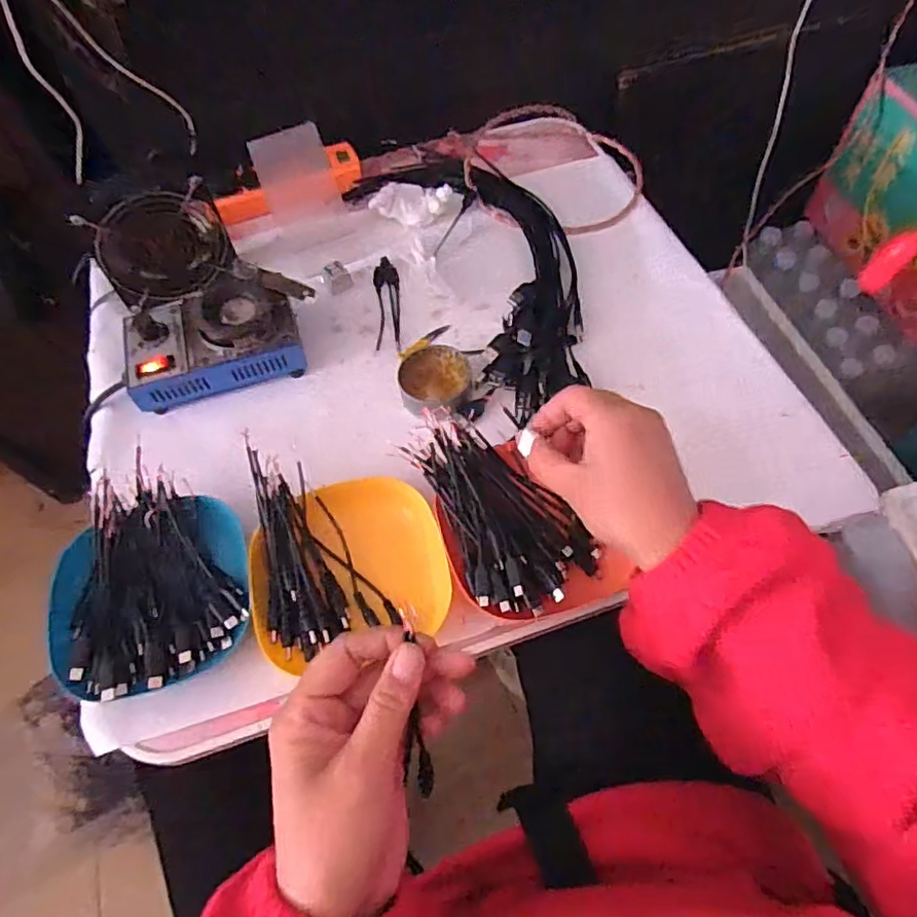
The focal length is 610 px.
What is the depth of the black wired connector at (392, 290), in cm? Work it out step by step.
Endpoints: (392, 263), (396, 349)
Real size ≈ 8.6 cm
Size in pixels = √((396 - 392)² + (349 - 263)²) = 86 px
Distance from the camera = focal length · real size / size in pixels = 610 · 8.6 / 86 = 61.0 cm
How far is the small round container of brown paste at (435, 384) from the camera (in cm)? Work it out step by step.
Endpoints: (396, 378), (473, 378)
Real size ≈ 6.8 cm
Size in pixels = 473 - 396 = 77 px
Distance from the camera = focal length · real size / size in pixels = 610 · 6.8 / 77 = 53.9 cm
